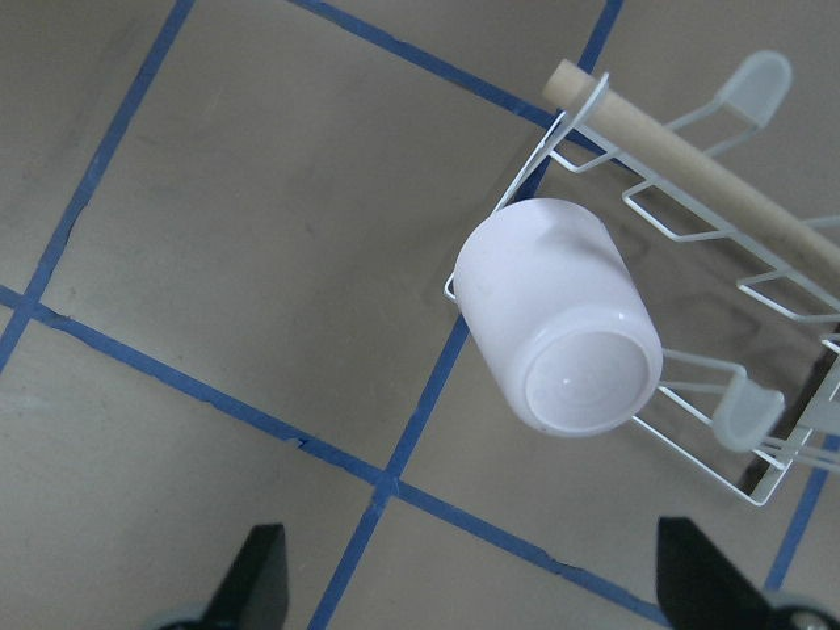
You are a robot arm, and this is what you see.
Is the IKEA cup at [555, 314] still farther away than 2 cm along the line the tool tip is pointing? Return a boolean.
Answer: True
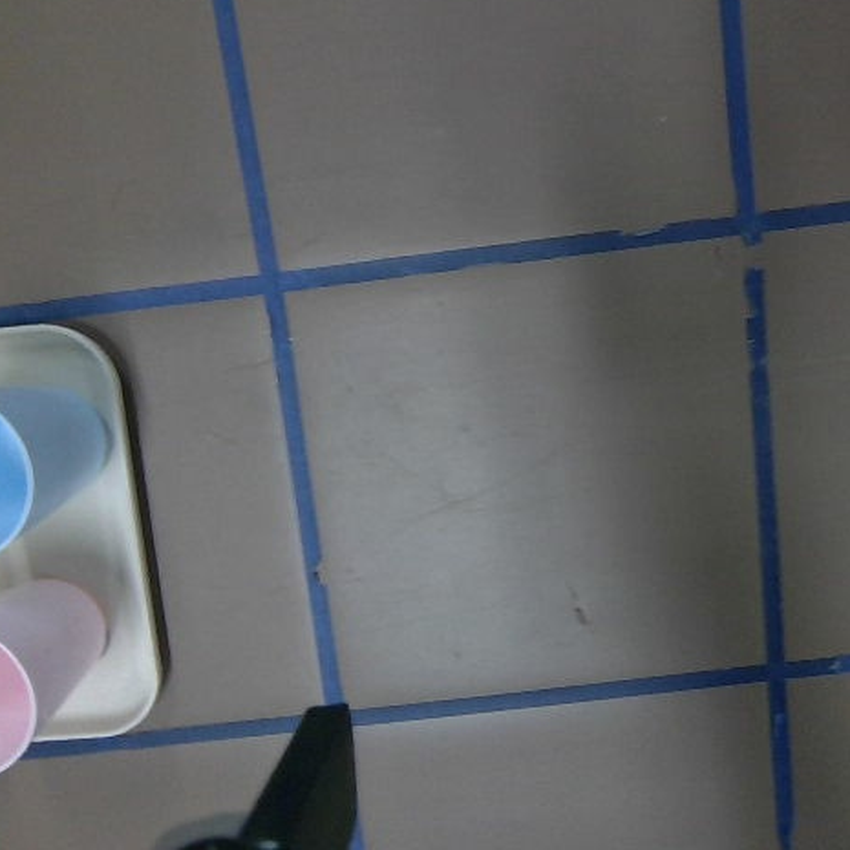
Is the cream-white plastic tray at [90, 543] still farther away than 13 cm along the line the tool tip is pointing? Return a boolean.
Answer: True
